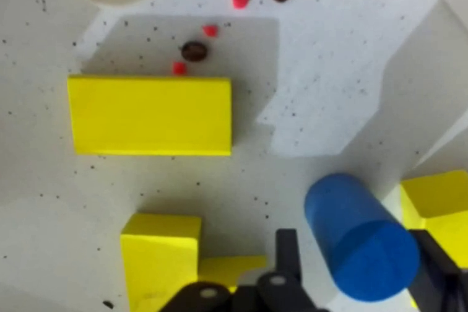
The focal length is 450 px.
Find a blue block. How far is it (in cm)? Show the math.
Location: (368, 244)
Edge pixels: (327, 266), (386, 210)
Apparent size = √((386 − 327)² + (266 − 210)²) = 81 px
Actual size ≈ 2.8 cm
Depth = focal length × actual size ÷ apparent size = 450 × 2.8 ÷ 81 = 15.6 cm
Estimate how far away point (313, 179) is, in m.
0.197
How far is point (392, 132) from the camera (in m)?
0.192
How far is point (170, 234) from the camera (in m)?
0.178
